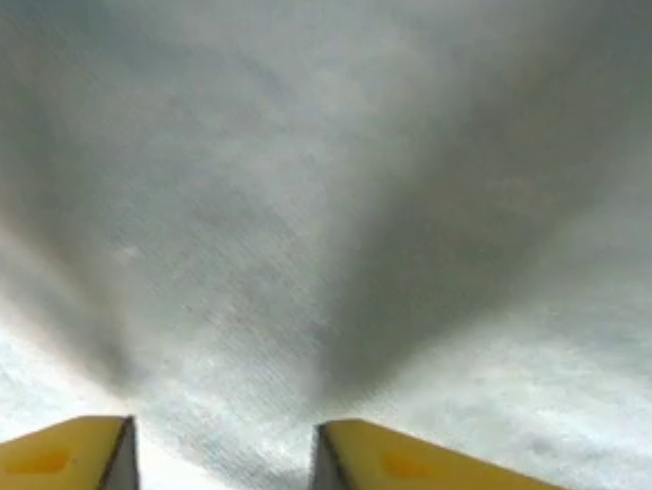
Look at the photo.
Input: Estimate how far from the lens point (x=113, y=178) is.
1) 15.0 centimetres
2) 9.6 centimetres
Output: 2
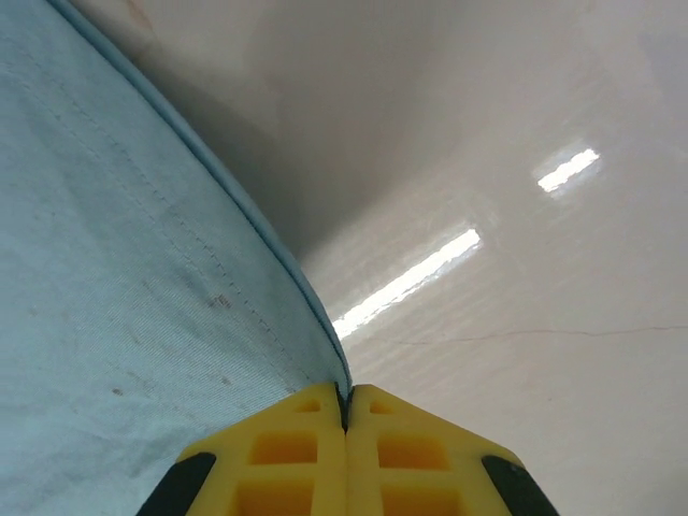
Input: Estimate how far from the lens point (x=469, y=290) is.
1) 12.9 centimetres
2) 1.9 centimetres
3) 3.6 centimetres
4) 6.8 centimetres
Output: 1
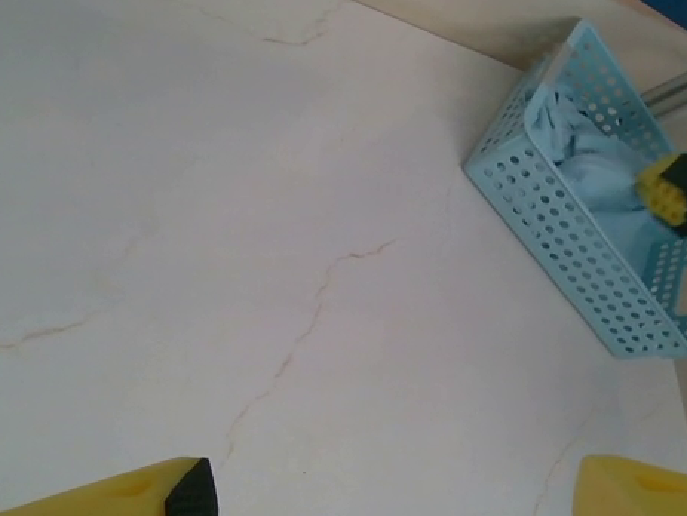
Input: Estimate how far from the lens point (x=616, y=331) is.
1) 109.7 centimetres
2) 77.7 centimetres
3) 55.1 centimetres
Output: 3
